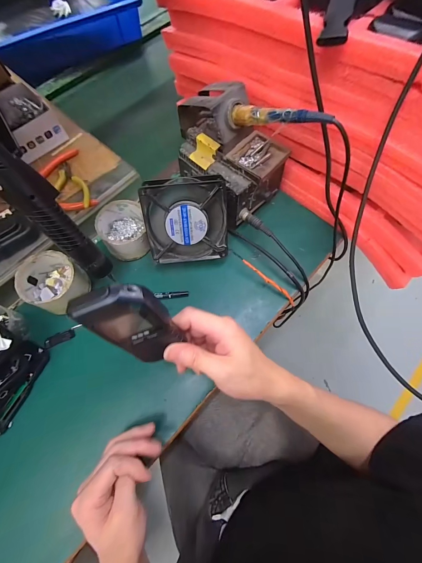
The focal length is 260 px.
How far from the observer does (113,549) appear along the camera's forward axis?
251 millimetres

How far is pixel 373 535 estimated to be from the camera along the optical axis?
378 millimetres

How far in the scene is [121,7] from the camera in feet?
1.916

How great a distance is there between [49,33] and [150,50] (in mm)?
231

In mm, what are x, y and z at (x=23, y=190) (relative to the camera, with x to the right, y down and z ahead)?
(-194, -94, 265)

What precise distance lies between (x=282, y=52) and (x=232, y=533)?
0.708 m

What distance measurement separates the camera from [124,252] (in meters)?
0.412

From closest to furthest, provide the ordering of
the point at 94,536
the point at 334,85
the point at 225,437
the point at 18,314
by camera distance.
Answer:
the point at 94,536 < the point at 334,85 < the point at 18,314 < the point at 225,437

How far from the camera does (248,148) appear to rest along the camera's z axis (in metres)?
0.384

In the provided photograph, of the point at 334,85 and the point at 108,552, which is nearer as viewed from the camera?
the point at 108,552

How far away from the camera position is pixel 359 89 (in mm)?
309

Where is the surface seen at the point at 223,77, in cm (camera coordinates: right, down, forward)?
(2.0, -33.7, 42.3)

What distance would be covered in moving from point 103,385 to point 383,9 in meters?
0.720

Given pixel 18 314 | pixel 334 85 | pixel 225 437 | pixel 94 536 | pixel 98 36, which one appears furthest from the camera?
pixel 98 36

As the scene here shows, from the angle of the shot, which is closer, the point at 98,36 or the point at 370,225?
the point at 370,225

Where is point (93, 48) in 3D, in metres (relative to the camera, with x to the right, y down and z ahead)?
(-0.284, -0.565, 0.622)

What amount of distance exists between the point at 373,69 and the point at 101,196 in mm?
389

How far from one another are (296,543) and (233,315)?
0.363 metres

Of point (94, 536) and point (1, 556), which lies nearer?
point (94, 536)

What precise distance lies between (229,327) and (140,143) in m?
0.542

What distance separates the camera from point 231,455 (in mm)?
451

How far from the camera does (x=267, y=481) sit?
0.431 meters

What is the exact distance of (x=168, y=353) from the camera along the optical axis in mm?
251
